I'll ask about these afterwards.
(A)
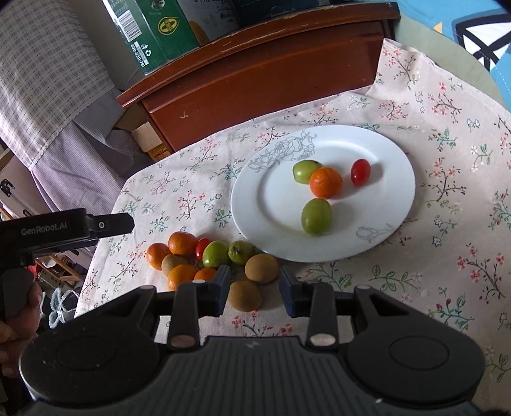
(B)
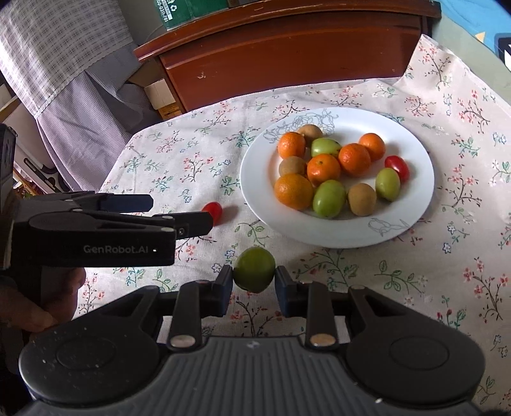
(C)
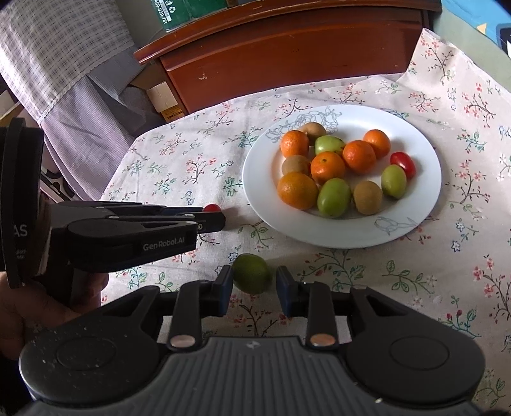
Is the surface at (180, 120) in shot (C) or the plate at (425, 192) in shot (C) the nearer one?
The plate at (425, 192) in shot (C)
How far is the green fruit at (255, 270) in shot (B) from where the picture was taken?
13.5 cm
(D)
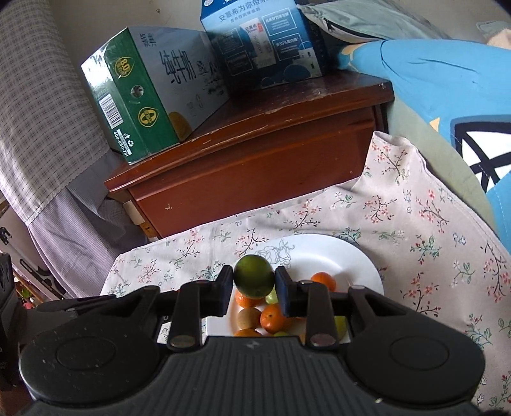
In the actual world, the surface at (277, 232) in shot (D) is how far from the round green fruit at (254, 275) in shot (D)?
21.6 cm
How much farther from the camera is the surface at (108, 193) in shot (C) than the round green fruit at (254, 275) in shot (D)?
21.7 cm
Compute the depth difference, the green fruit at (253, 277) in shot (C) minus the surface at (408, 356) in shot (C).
9.8 cm
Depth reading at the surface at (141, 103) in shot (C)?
51.5 cm
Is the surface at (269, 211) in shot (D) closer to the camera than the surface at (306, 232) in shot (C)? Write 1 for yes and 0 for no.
0
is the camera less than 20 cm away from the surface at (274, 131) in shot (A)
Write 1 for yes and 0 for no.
0
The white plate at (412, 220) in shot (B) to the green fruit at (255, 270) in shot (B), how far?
13.5 cm
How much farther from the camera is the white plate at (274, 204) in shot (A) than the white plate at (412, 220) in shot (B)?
9.7 cm
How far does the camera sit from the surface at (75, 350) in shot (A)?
4.2 cm
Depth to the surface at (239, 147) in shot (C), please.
30.1 cm
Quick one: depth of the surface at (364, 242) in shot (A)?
18.1 cm
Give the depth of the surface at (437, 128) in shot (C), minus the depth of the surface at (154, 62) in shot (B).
-37.5 cm
